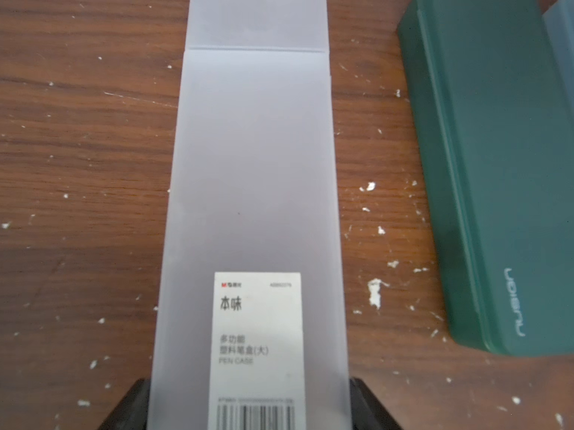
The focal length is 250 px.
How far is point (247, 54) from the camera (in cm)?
12.6
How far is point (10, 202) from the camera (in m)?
0.124
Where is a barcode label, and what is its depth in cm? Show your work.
Position in the image: (245, 423)
Endpoints: (216, 422), (294, 423)
Size in the image = √((294 - 216)² + (423 - 422)²) = 78 px
Real size ≈ 2.4 cm
Distance = focal length × real size / size in the image = 250 × 2.4 / 78 = 7.7 cm
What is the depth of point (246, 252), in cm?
9.7
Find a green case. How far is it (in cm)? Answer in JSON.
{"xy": [524, 246], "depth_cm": 12.2}
